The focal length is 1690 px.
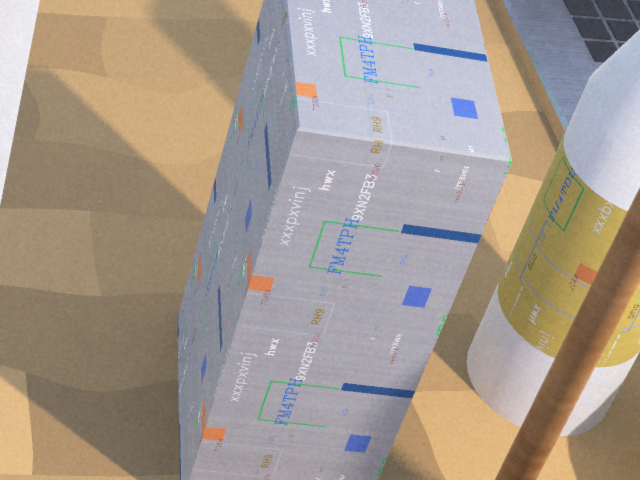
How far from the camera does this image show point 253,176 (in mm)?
528

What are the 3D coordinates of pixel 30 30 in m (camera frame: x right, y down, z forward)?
(-0.048, -0.035, 0.282)

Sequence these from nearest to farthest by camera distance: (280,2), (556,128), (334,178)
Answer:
(334,178)
(280,2)
(556,128)

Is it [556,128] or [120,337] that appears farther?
[556,128]

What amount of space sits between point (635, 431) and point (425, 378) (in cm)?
8.6

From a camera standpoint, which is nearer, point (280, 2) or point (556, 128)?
point (280, 2)

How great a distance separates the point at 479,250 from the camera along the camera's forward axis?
0.725 m

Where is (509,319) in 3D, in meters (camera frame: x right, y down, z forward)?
(0.071, 0.030, 0.635)

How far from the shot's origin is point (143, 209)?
27.23 inches

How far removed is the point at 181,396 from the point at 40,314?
0.065 meters

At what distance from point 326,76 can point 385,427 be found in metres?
0.132

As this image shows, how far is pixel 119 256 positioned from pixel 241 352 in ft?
0.494

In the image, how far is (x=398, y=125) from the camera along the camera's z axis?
48.2cm

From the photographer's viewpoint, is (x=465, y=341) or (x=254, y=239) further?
(x=465, y=341)

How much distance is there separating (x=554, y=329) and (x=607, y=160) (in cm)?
7.7

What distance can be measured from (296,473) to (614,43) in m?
0.362

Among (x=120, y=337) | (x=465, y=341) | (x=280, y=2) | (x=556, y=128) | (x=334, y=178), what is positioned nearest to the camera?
(x=334, y=178)

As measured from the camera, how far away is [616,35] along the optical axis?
2.797 ft

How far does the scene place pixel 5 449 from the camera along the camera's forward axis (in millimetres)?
585

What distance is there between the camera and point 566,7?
33.95 inches

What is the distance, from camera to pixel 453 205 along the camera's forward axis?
1.621ft

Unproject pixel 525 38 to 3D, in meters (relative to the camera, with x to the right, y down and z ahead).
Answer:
(0.101, -0.099, 0.833)

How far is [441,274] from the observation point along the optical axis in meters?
0.513
